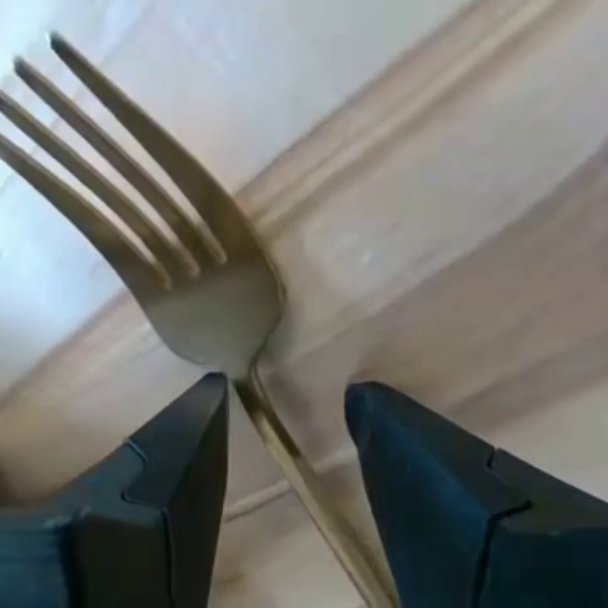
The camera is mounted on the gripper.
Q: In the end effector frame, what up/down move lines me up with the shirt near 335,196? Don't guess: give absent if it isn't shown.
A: absent
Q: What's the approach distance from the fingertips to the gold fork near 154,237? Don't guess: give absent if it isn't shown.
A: about 0.011 meters
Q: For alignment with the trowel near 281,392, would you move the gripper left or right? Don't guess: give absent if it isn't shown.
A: absent
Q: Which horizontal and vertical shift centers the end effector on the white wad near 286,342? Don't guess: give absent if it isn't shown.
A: absent
